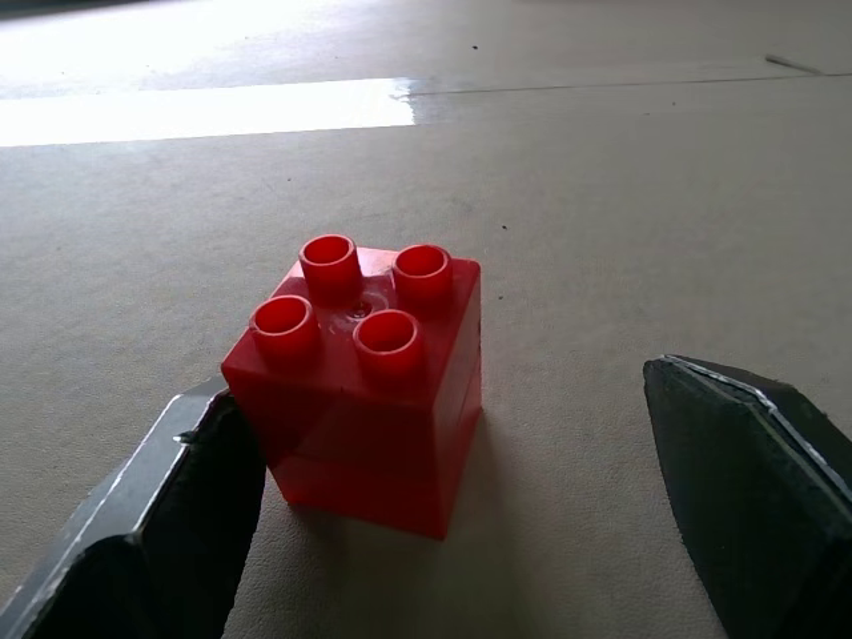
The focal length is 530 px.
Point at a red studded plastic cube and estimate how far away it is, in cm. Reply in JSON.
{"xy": [353, 376], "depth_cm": 7.1}
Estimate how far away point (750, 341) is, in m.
0.119
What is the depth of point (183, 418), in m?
0.073
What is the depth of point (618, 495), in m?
0.094
